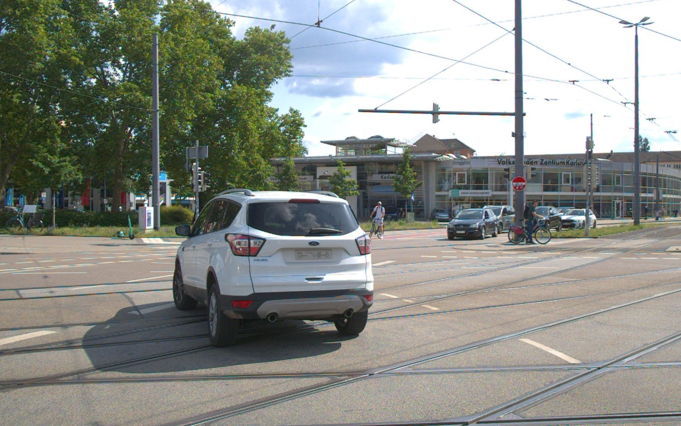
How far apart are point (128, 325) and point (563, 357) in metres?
5.39

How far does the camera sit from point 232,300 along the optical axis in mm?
6231

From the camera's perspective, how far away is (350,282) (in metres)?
6.43

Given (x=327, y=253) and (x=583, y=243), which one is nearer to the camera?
(x=327, y=253)

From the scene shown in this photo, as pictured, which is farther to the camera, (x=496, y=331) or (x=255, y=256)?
(x=496, y=331)

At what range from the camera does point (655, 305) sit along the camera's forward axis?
31.3 feet

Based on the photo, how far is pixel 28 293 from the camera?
11.5 meters

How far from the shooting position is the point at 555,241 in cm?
2617

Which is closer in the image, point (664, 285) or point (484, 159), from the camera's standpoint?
point (664, 285)

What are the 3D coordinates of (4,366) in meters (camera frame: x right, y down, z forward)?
(-3.26, 1.42, 6.18)

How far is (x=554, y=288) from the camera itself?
11594mm

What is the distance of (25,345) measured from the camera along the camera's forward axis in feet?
23.4

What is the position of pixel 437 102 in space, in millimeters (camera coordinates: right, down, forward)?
(4567, -4955, 29401)

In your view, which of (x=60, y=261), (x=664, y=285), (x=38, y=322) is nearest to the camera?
(x=38, y=322)

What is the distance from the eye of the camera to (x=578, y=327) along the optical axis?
25.9ft

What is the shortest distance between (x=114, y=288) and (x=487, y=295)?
698cm

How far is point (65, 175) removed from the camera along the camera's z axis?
108 feet

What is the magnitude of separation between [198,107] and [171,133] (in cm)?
355

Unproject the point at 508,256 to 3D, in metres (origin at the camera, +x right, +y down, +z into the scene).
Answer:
(5.17, 1.28, 19.11)

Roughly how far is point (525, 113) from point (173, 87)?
3039cm

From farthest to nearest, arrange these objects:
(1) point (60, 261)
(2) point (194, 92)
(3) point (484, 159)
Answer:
1. (3) point (484, 159)
2. (2) point (194, 92)
3. (1) point (60, 261)

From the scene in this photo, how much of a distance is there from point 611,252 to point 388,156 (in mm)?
53682

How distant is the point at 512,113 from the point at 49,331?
2286 cm
